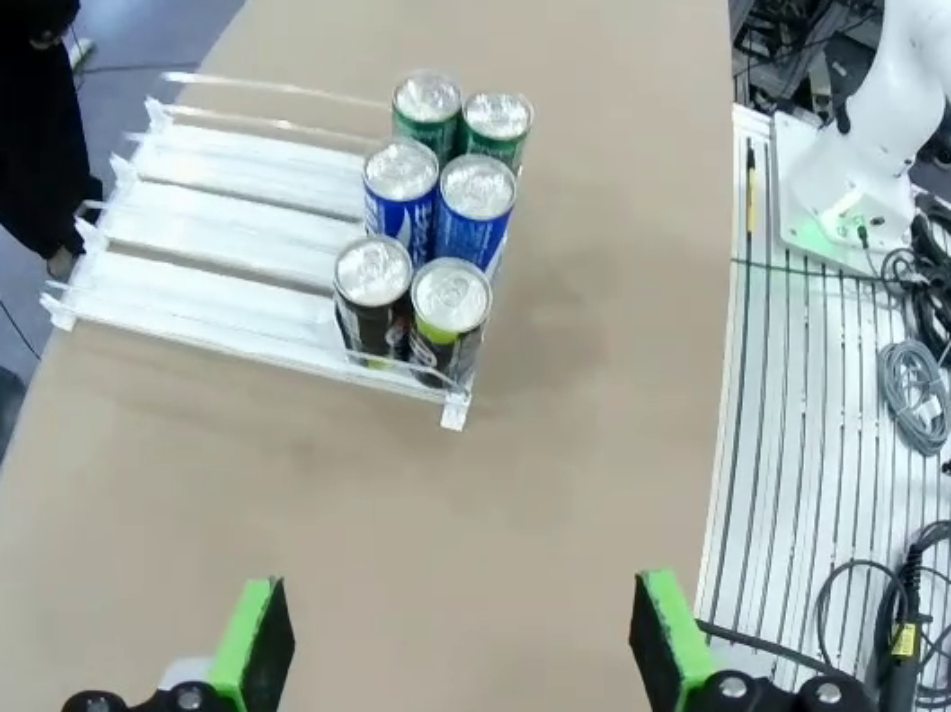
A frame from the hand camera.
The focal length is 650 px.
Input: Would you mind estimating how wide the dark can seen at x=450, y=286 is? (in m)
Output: about 0.047 meters
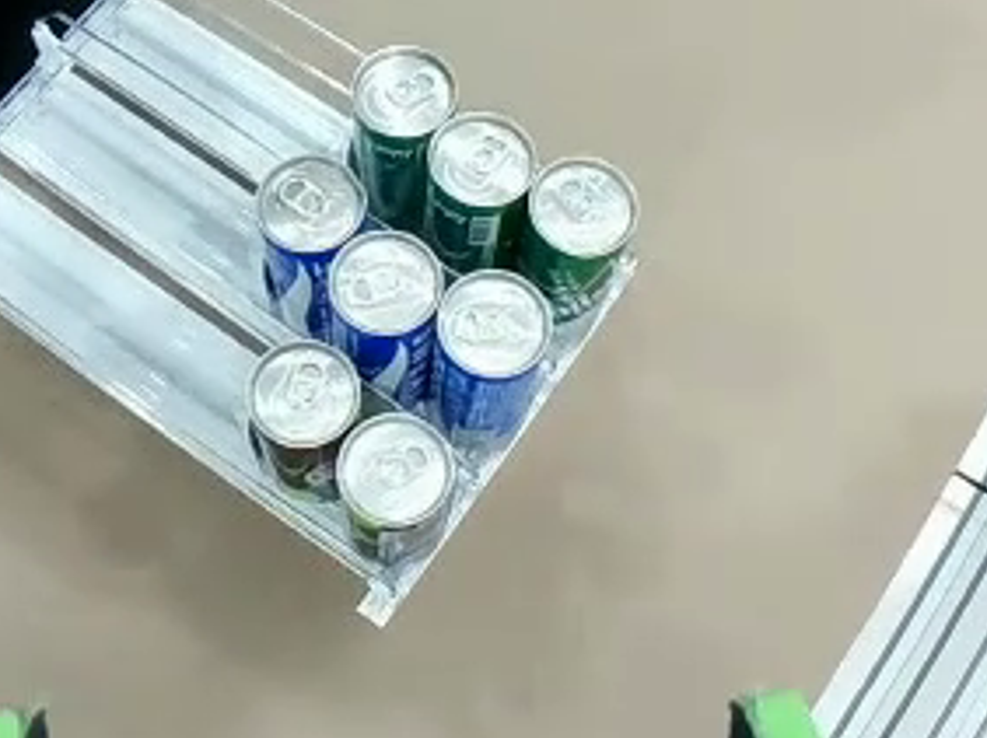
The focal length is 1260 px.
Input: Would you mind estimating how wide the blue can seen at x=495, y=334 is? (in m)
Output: about 0.045 meters
